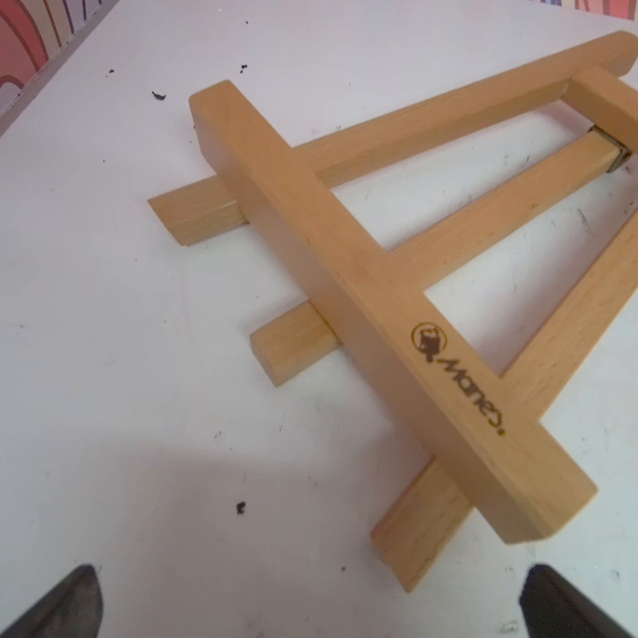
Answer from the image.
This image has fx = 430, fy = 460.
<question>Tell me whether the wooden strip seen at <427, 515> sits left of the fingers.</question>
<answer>no</answer>
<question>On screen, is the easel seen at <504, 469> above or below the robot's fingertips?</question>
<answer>above</answer>
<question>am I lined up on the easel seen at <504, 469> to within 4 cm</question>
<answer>no</answer>
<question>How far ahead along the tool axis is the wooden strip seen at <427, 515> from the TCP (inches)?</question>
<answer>1.4 in</answer>
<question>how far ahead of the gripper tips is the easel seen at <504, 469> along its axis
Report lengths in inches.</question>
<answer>1.1 in</answer>
